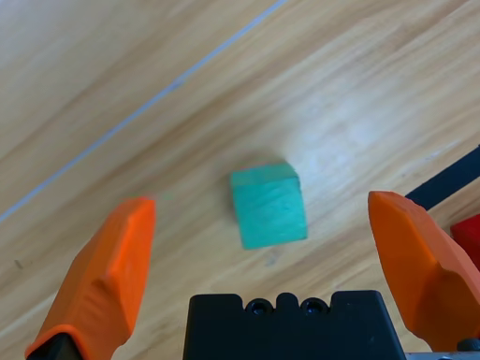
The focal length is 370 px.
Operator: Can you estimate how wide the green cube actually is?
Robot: That'd be about 1.6 inches.
